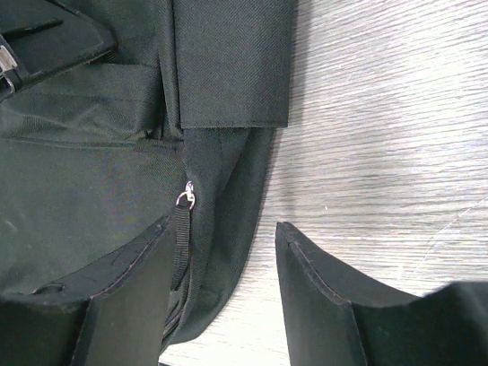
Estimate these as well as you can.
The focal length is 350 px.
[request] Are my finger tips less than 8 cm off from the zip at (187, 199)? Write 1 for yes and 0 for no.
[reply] 1
